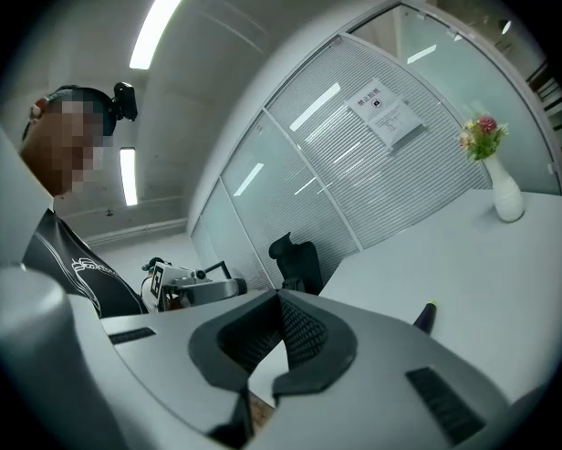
**Question:** Of the spot at (180, 291) and the spot at (302, 165), which lies nearer to the camera?
**Answer:** Looking at the spot at (180, 291) and the spot at (302, 165), what sits nearer the lens is the spot at (180, 291).

**Question:** Of the spot at (155, 193) and the spot at (176, 139), which lies nearer to the camera?
**Answer:** Looking at the spot at (155, 193) and the spot at (176, 139), what sits nearer the lens is the spot at (176, 139).

**Question:** Of the spot at (242, 183) and the spot at (297, 204), which lies nearer to the camera?
**Answer:** Looking at the spot at (242, 183) and the spot at (297, 204), what sits nearer the lens is the spot at (297, 204).

**Question:** What's the depth to the spot at (369, 268) (feet)?
**Answer:** The camera is separated from the spot at (369, 268) by 2.1 ft.

**Question:** Estimate how far the spot at (180, 291) lies from the spot at (369, 268) in the physical scene. In feet, please.
**Answer:** Going straight from the spot at (369, 268) to the spot at (180, 291) covers 2.6 ft.

**Question:** What's the straight distance from the spot at (155, 193) over to the spot at (242, 183) (feet)?
**Answer:** distance from the spot at (155, 193) to the spot at (242, 183) is roughly 9.4 ft

